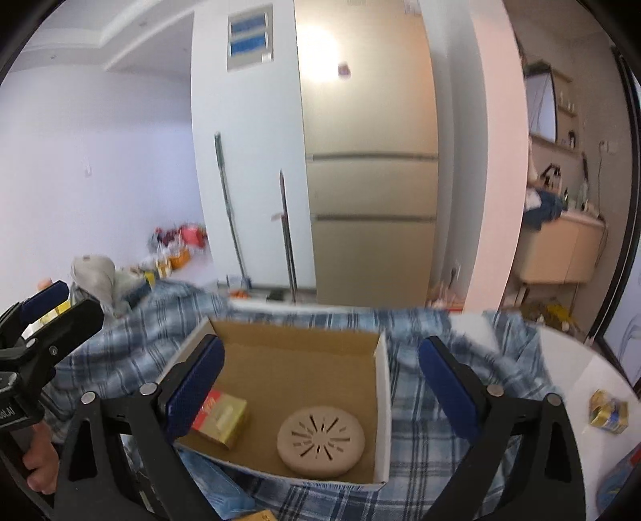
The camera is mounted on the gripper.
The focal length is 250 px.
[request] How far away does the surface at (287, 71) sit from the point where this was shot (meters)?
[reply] 1.140
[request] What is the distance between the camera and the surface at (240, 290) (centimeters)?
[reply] 186.5
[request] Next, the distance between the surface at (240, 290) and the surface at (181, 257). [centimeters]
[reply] 105.3
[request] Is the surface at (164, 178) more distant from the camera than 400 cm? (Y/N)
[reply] N
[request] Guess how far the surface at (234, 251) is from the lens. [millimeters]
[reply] 1777
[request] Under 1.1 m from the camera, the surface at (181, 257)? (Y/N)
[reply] N
